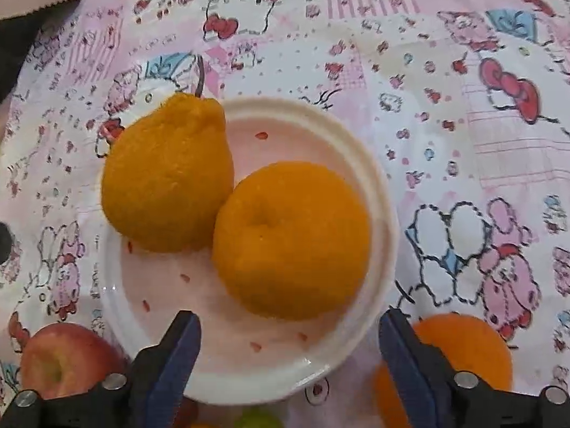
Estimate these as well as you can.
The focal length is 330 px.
### Where, right or left, would the white plate at (383, 218) be in a top-bottom flipped copy of the picture?
A. left
B. right
B.

### If the photo were rotated a quarter turn clockwise, would the white plate at (383, 218) end up nearer the top or bottom?
A. bottom
B. top
A.

